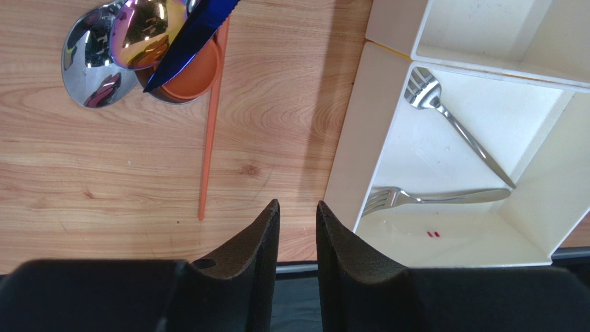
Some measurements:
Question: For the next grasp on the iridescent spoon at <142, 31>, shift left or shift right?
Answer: left

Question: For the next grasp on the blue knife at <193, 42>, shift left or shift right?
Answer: left

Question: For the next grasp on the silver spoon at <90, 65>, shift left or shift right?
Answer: left

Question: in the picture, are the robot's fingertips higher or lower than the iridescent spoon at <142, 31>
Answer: lower

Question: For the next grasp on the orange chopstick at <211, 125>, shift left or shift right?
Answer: left

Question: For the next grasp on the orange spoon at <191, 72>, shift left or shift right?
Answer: left

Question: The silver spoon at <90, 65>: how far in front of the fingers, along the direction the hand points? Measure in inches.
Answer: 2.9in

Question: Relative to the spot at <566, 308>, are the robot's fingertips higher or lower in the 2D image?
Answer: higher

